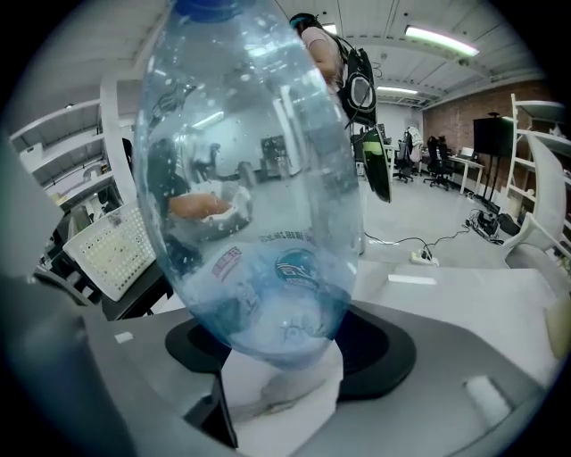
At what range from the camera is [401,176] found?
7.916 ft

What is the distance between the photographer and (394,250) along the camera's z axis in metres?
0.80

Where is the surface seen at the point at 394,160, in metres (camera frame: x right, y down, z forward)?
(2.395, -1.590, 2.264)

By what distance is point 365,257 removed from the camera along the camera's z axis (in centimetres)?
80.2

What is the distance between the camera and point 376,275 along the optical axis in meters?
0.67

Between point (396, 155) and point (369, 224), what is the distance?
8.269 feet

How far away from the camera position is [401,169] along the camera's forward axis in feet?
7.80

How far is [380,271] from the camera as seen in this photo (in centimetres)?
67.6

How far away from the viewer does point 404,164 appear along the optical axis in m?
2.16

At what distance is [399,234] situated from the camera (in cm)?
92.9

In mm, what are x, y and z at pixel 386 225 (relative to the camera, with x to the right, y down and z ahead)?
(929, -68, 1067)
